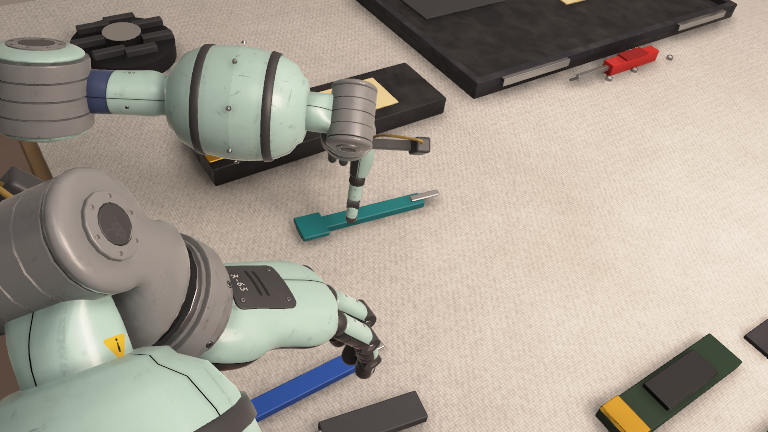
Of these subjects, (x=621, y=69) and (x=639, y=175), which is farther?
(x=621, y=69)

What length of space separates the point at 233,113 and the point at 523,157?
613 mm

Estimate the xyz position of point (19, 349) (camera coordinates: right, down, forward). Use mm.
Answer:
(-135, 49, 239)

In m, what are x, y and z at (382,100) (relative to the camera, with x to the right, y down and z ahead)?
(-0.003, -0.200, 1.120)

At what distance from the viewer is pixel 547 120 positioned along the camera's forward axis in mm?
1198

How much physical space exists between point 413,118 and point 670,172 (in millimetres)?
458

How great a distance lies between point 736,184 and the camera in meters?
1.122

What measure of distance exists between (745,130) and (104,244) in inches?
51.25

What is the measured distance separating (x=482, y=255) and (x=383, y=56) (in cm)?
54.1

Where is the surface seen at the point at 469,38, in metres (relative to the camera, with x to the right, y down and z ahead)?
(0.178, -0.370, 1.345)

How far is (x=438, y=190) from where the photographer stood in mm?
1026

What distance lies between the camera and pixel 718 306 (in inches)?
36.02

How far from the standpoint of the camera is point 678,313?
89.8 cm

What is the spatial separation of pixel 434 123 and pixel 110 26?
613mm

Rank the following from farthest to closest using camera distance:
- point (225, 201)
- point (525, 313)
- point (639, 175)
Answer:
point (639, 175) > point (225, 201) > point (525, 313)

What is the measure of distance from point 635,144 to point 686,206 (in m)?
0.164

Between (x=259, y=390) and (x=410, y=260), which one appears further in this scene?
(x=410, y=260)

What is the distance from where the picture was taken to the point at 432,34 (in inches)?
52.77

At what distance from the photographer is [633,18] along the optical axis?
149.7 cm

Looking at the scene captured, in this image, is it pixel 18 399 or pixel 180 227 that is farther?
pixel 180 227

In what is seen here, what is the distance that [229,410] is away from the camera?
0.242 metres

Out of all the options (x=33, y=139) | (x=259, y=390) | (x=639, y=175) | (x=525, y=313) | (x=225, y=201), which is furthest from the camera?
(x=639, y=175)

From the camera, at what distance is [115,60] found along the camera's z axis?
112.3 centimetres
